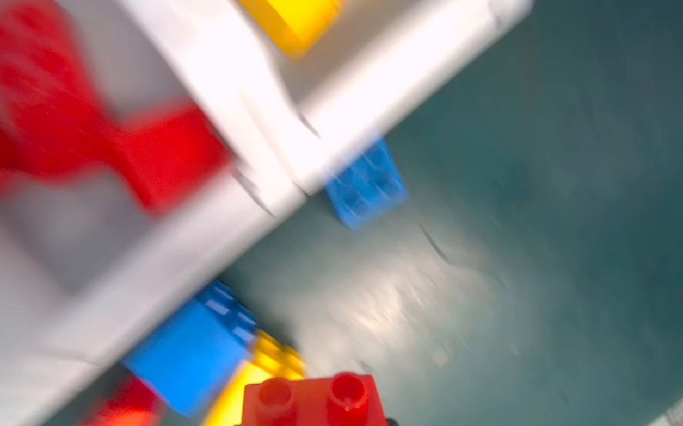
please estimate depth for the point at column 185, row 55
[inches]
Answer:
3.7 inches
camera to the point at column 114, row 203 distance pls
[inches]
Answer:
6.4 inches
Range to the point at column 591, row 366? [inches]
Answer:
9.1 inches
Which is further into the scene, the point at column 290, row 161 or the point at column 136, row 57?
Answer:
The point at column 136, row 57
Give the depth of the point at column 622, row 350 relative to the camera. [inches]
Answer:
9.2 inches
